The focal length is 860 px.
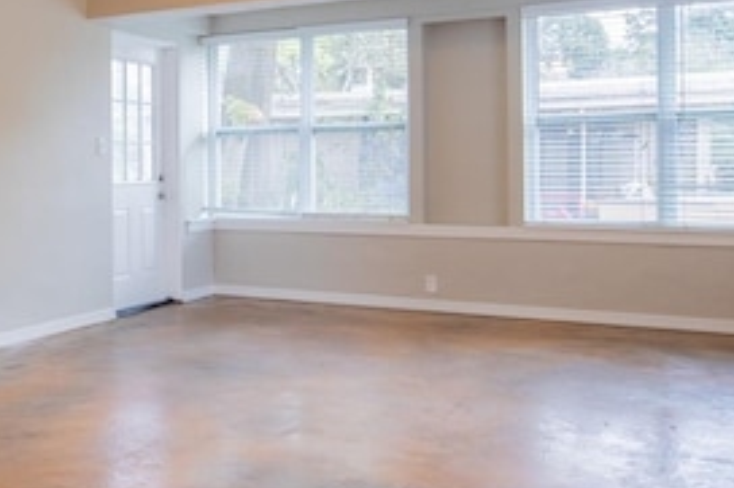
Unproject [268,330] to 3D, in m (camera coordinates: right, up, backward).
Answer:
(-0.68, -0.57, -5.85)

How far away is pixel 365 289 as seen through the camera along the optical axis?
22.6ft

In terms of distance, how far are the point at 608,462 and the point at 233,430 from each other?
1441 mm

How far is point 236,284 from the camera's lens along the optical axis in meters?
7.27

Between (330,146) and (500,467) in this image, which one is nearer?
(500,467)

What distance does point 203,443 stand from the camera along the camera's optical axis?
11.3ft

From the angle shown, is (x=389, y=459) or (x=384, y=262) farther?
(x=384, y=262)

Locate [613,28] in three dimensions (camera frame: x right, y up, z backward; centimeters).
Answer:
(165, 149, -610)

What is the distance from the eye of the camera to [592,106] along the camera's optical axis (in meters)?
6.20

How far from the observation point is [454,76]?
6566 millimetres

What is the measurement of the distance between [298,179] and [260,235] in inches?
22.7

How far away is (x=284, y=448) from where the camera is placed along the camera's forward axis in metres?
3.42

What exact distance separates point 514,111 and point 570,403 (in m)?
2.70

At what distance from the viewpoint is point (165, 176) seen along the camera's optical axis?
6870 mm

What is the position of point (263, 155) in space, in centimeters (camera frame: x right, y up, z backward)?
(-88, 75, -713)

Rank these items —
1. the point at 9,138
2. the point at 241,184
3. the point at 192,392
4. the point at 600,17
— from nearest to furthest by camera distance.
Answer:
the point at 192,392
the point at 9,138
the point at 600,17
the point at 241,184

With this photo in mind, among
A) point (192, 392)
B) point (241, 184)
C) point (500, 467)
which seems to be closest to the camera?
point (500, 467)

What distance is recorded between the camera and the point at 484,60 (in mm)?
6474

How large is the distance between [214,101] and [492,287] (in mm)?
2743

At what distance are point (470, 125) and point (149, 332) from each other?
280 centimetres

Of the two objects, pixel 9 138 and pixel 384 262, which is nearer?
pixel 9 138

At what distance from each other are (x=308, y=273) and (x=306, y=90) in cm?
148

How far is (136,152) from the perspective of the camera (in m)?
6.61
